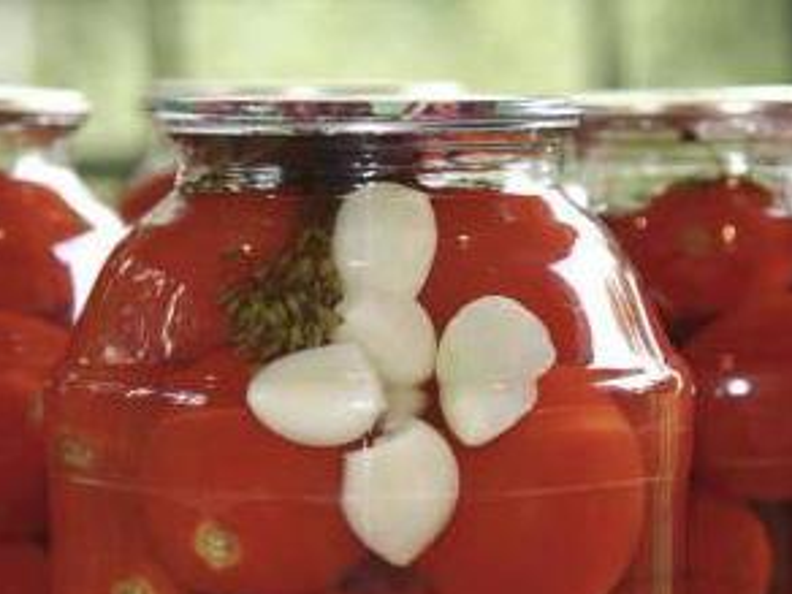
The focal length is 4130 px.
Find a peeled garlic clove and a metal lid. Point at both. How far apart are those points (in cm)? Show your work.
Peeled garlic clove: at (400, 492), depth ≈ 92.9 cm
Metal lid: at (356, 115), depth ≈ 93.7 cm
Difference across the image ≈ 8.6 cm
Depth difference = 93.7 - 92.9 = 0.8 cm
Straight-line distance = √(difference across the image² + depth difference²) = √(8.6² + 0.8²) = 8.6 cm
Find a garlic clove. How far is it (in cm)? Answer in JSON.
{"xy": [492, 367], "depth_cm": 93.4}
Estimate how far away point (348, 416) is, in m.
0.926
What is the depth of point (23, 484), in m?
1.040
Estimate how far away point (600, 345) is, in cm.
95.8
